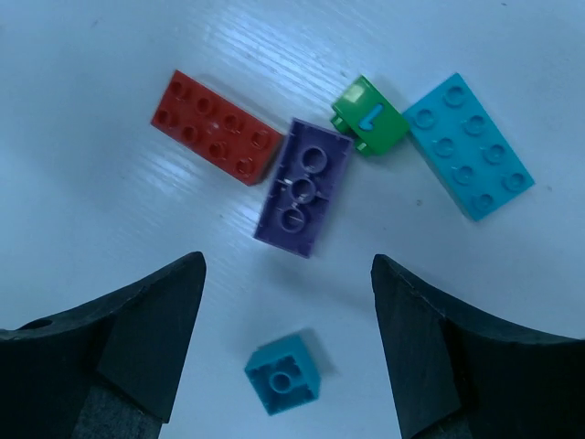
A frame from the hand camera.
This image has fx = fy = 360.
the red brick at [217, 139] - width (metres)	0.031
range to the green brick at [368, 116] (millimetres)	155
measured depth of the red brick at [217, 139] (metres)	0.180
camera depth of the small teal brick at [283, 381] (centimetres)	20.0
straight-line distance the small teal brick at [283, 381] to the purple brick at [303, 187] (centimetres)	11.0
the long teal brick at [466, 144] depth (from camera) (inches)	6.5
